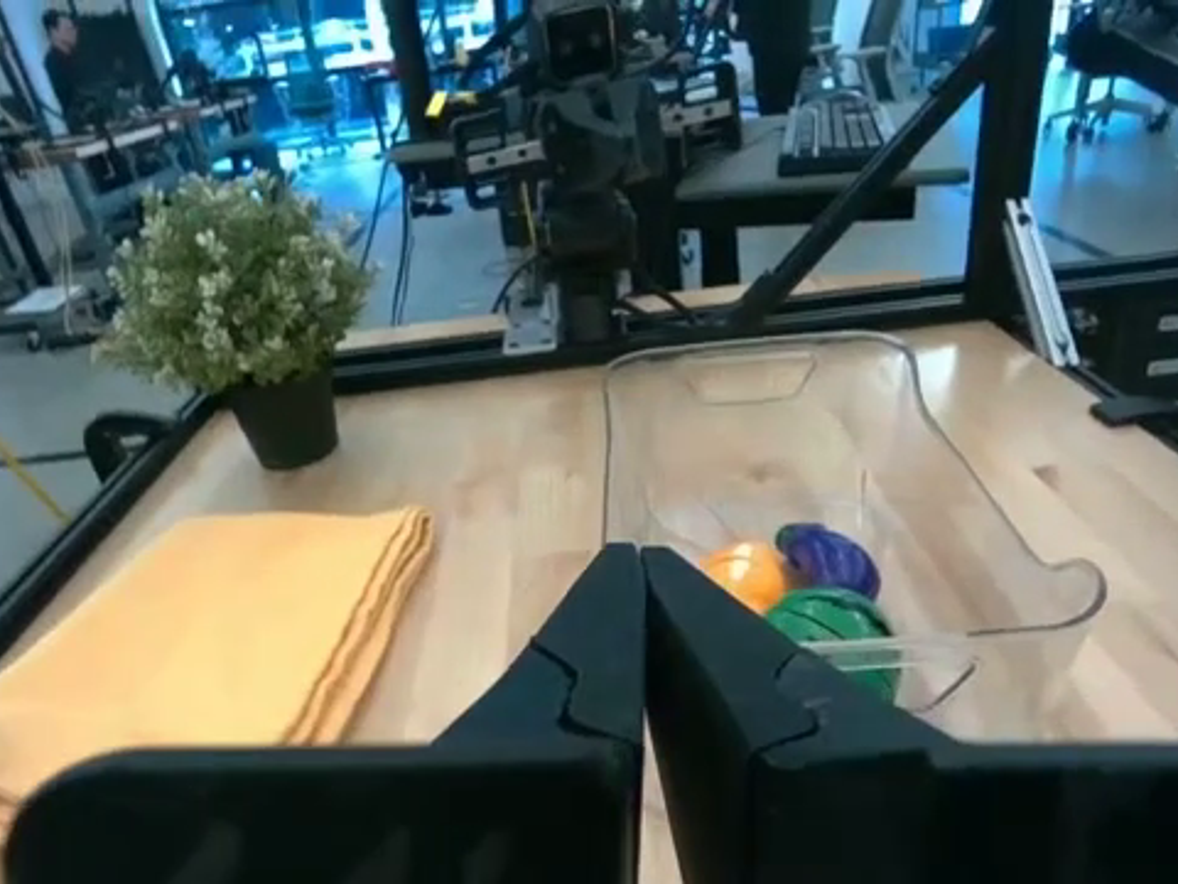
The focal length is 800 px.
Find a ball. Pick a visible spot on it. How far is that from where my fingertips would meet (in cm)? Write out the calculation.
Where the fingertips would meet: at (646, 588), depth ≈ 11.0 cm
Ball: at (825, 556), depth ≈ 39.4 cm
Ahead = object depth - fingertip depth = 39.4 - 11.0 = 28.4 cm
Right of the fingertips ≈ 11.5 cm
Down from the fingertips ≈ 3.4 cm
Distance = √(ahead² + right² + down²) = √(28.4² + 11.5² + 3.4²) = 30.8 cm
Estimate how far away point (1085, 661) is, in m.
0.359
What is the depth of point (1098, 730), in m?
0.328
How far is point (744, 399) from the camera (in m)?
0.628
